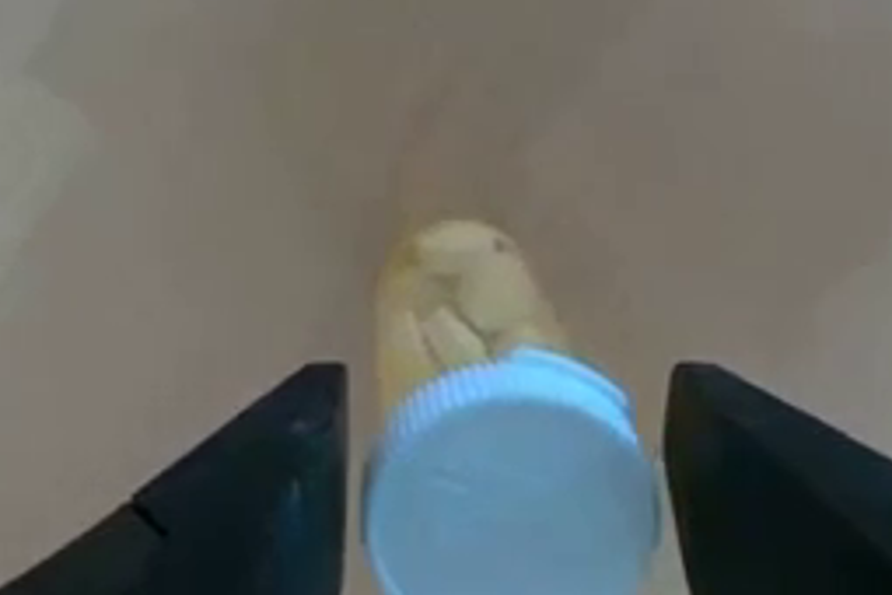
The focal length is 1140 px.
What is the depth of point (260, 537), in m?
0.072
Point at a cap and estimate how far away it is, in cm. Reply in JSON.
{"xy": [512, 481], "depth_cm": 10.0}
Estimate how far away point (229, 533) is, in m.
0.072
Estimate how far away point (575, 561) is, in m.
0.102
